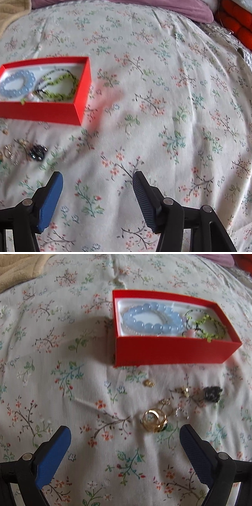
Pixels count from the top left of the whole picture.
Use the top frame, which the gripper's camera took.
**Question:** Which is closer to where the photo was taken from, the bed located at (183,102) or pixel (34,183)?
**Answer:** pixel (34,183)

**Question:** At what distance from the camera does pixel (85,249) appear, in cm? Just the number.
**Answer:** 12.1

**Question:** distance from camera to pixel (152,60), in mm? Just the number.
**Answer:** 268

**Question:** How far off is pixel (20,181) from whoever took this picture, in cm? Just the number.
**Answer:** 14.8

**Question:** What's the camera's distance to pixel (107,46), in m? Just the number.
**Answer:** 0.278

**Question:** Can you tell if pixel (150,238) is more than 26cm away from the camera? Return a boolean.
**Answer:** false

